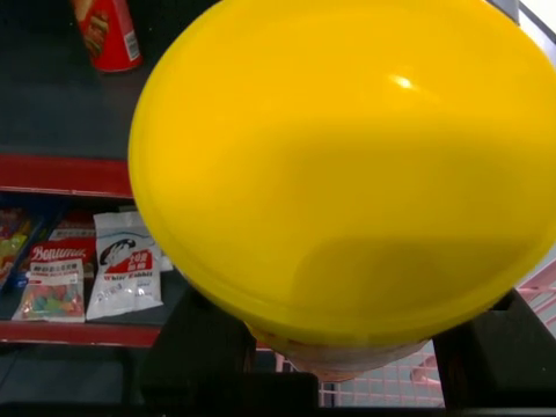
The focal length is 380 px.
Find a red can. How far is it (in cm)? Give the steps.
Pixel: (121, 51)
Edge pixels: (83, 39), (132, 25)
Size in the image = √((132 - 83)² + (39 - 25)²) = 51 px
True size ≈ 6.3 cm
Depth = focal length × true size / size in the image = 380 × 6.3 / 51 = 46.9 cm
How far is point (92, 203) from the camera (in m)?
0.86
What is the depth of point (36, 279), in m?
0.72
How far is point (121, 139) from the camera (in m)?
0.41
